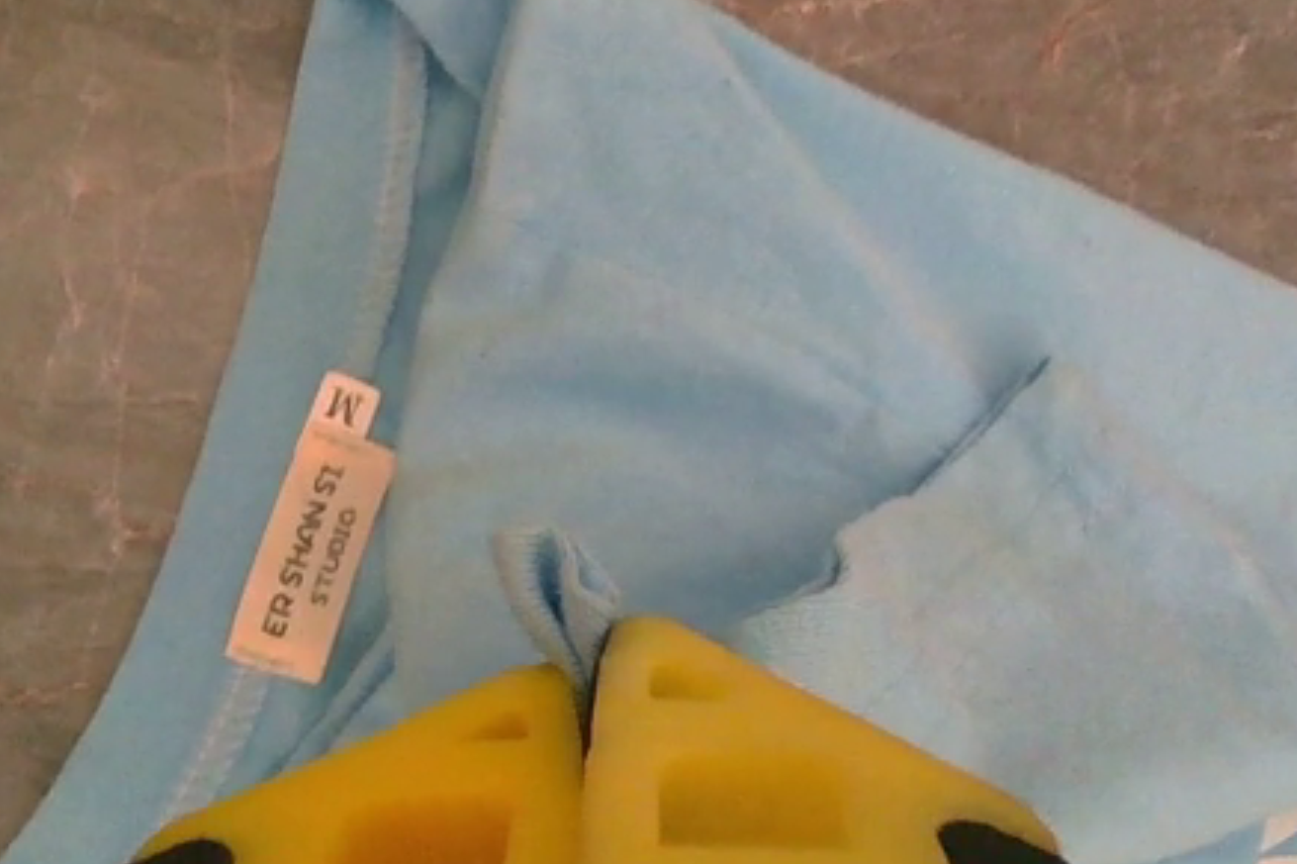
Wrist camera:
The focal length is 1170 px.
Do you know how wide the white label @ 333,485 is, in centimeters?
1.6 centimeters.
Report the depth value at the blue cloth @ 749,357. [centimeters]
20.0 centimeters.
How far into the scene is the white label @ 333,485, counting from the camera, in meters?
0.195 meters.
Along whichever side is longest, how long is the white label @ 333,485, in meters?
0.048 meters.
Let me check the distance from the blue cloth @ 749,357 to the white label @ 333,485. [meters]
0.073 meters.
